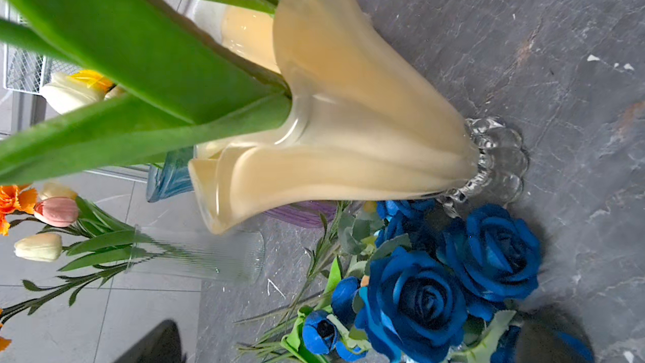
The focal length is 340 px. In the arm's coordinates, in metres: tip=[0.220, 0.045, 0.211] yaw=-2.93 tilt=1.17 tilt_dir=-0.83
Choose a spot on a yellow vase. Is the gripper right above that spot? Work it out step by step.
Yellow vase: at (372, 138)
Going straight down, the gripper lands at: (611, 329)
Offset right in the image ≈ -0.033 m
Offset up in the image ≈ 0.081 m
Image right, in the arm's axes = (cos(yaw), sin(yaw)) = (cos(-2.93), sin(-2.93)) = (-0.978, -0.210)
Image up, in the arm's axes = (-sin(yaw), cos(yaw)) = (0.210, -0.978)
Move = offset right × image right + offset up × image up = -0.033 × (-0.978, -0.210) + 0.081 × (0.210, -0.978) = (0.049, -0.072) m
Target = tip + move = (0.220, 0.045) + (0.049, -0.072) = (0.269, -0.027) m
Distance to move = √(0.049² + (-0.072)²) = 0.087 m
Lined up (within 0.02 m)? 0.087 ≥ 0.02, so no
